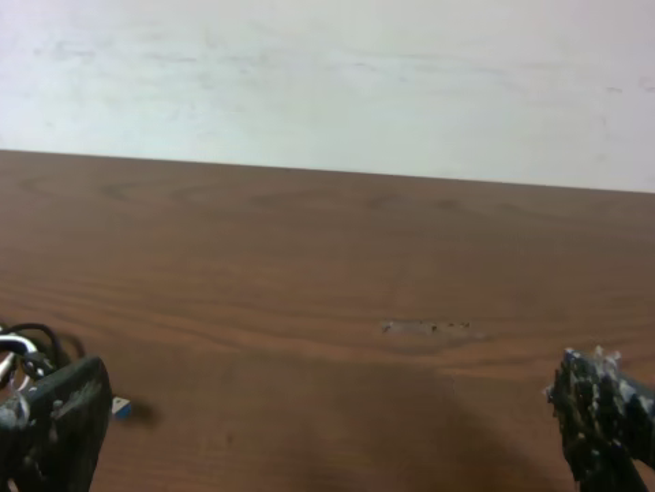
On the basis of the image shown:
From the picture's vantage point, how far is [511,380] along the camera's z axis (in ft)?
1.03

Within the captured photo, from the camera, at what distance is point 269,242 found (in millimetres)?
457

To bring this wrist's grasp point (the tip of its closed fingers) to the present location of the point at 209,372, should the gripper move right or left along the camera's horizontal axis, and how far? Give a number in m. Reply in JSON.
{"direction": "left", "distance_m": 0.082}

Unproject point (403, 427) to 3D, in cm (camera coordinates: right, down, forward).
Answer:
(4.8, 11.4, 28.0)

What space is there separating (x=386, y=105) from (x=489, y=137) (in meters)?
0.14

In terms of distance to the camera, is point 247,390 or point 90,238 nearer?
point 247,390

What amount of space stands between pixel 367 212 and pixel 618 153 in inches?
13.58

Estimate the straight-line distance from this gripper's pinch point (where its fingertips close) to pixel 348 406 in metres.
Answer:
0.21

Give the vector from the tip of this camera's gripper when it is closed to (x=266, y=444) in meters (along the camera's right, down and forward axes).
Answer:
(-0.035, 0.085, 0.171)

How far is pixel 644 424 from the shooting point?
0.07m

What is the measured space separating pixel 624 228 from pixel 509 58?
9.39 inches

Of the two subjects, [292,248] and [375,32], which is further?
[375,32]

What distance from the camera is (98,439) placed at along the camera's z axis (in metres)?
0.09

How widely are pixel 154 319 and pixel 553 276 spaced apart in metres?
0.36

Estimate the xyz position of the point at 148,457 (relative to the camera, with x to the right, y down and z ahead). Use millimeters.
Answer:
(-105, 124, 257)

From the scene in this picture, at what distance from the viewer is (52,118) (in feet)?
2.05

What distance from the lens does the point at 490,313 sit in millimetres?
372

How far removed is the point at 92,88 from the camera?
0.60 meters

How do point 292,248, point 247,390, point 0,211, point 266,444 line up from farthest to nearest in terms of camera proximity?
point 0,211 > point 292,248 > point 247,390 > point 266,444

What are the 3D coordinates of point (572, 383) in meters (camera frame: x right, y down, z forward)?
(0.047, 0.026, 0.085)

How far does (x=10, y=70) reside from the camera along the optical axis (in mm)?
594

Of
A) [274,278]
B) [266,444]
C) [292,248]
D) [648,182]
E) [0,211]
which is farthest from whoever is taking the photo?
[648,182]

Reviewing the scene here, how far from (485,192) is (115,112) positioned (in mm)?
514

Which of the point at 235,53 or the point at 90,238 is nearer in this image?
the point at 90,238

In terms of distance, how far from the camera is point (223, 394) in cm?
29.7

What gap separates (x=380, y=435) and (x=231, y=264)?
0.718 feet

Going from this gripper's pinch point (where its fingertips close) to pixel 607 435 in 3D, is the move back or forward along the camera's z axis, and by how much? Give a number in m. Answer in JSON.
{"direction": "back", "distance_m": 0.022}
